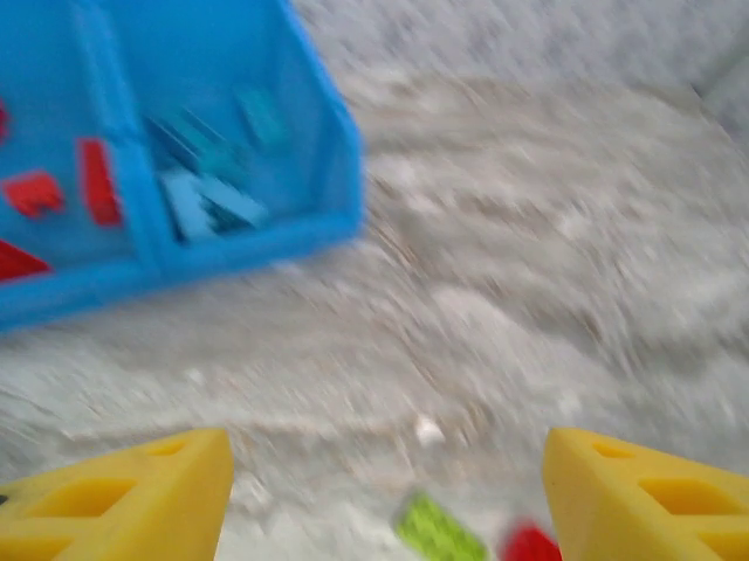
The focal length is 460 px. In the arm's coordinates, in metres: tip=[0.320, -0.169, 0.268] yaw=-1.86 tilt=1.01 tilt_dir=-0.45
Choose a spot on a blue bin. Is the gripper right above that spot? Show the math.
Blue bin: pixel (97, 69)
Where the gripper would land: (294, 525)
Error right in the image ≈ -0.166 m
Error up in the image ≈ 0.259 m
Image right, in the arm's axes = (cos(yaw), sin(yaw)) = (cos(-1.86), sin(-1.86)) = (-0.285, -0.958)
Image up, in the arm's axes = (-sin(yaw), cos(yaw)) = (0.958, -0.285)
Move = error right × image right + error up × image up = -0.166 × (-0.285, -0.958) + 0.259 × (0.958, -0.285) = (0.295, 0.085) m
New position = tip + move = (0.320, -0.169) + (0.295, 0.085) = (0.615, -0.084) m
Length of the move = √(0.295² + 0.085²) = 0.307 m
Lined up (within 0.02 m)? 0.307 ≥ 0.02, so no
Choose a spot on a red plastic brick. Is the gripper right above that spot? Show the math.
Red plastic brick: pixel (32, 193)
Where the gripper would land: (294, 525)
Error right in the image ≈ -0.220 m
Error up in the image ≈ 0.213 m
Image right, in the arm's axes = (cos(yaw), sin(yaw)) = (cos(-1.86), sin(-1.86)) = (-0.285, -0.958)
Image up, in the arm's axes = (-sin(yaw), cos(yaw)) = (0.958, -0.285)
Move = error right × image right + error up × image up = -0.220 × (-0.285, -0.958) + 0.213 × (0.958, -0.285) = (0.267, 0.150) m
New position = tip + move = (0.320, -0.169) + (0.267, 0.150) = (0.587, -0.019) m
Length of the move = √(0.267² + 0.150²) = 0.306 m
Lined up (within 0.02 m)? 0.306 ≥ 0.02, so no
